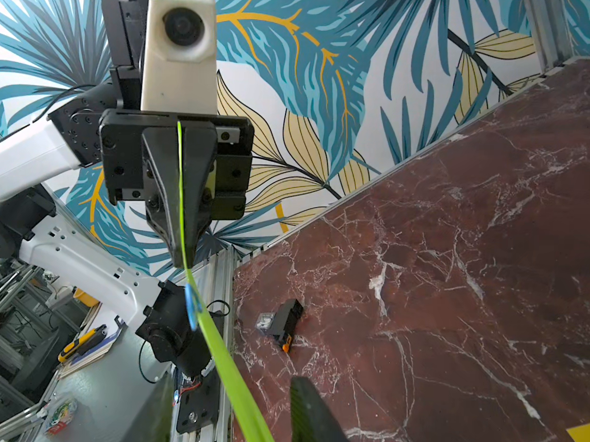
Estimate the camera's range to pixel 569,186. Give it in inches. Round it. 18 inches.
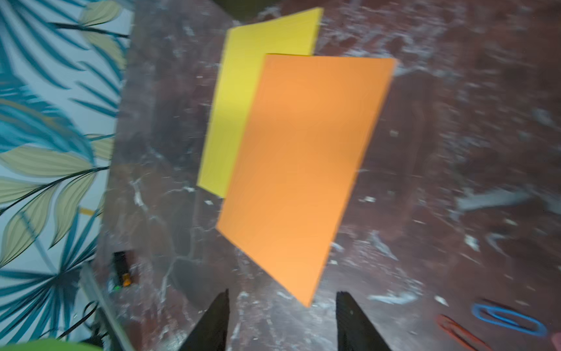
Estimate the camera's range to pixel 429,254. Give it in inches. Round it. 6 inches.
